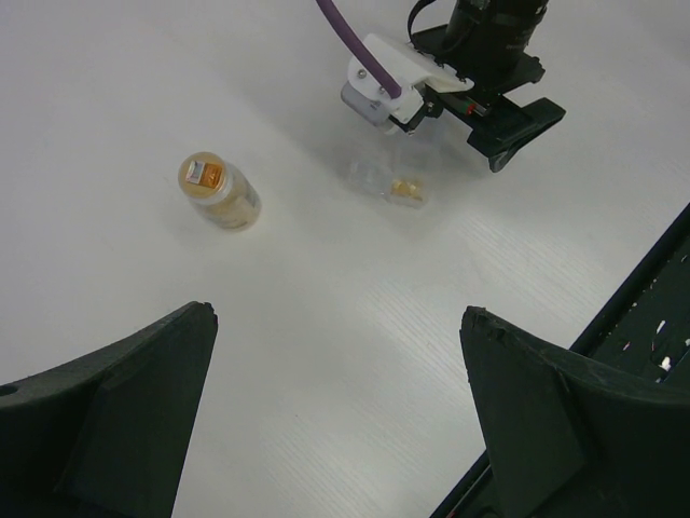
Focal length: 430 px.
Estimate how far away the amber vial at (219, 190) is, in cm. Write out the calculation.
Physical size ≈ 4.7 cm
Endpoints: (199, 212), (239, 171)
Size in pixels = √((239 - 199)² + (212 - 171)²) = 57 px
Depth = focal length × physical size / size in pixels = 430 × 4.7 / 57 = 35.5 cm
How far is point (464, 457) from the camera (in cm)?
37.9
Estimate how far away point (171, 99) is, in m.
0.443
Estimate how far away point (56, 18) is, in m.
0.464
